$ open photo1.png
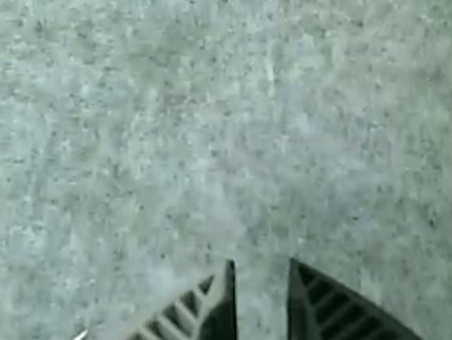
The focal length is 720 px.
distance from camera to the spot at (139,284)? 146 millimeters
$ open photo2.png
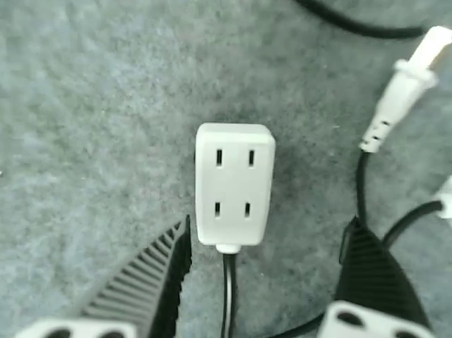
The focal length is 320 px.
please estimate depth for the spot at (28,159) 129 millimeters
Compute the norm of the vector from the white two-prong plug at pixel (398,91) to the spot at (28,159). 145 millimeters
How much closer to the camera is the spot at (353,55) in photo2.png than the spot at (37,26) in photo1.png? 30 millimeters
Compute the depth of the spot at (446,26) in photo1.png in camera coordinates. 143 millimeters
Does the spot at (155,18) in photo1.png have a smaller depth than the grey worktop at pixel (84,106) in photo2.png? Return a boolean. false
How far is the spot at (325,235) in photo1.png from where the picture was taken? 143 millimeters
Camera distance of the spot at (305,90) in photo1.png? 145 millimeters
